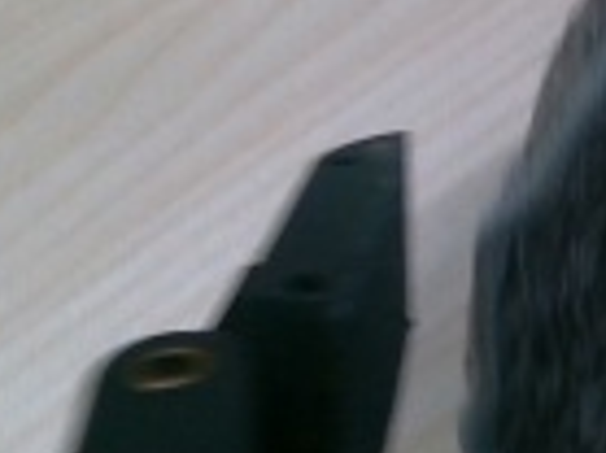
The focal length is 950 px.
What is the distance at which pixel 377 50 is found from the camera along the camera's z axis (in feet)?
0.69

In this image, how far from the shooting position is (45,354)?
0.19 metres

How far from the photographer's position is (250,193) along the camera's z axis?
0.647 ft

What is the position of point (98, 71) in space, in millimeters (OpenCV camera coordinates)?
(-43, -34, 217)

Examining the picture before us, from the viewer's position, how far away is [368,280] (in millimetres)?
84

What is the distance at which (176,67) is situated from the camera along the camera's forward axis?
0.21 m

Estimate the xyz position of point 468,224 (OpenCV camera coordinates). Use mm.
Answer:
(33, 0, 187)

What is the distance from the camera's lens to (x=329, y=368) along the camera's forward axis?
3.06 inches

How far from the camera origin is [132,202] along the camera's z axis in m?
0.20

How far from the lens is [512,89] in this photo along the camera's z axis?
0.20 metres

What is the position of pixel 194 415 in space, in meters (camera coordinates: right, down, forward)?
(-0.007, 0.013, 0.069)

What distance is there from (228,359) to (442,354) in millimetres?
106

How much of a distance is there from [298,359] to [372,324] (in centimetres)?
1.0

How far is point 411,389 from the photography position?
0.566 ft

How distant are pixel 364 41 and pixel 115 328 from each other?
0.08 m

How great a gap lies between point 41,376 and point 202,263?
34 millimetres
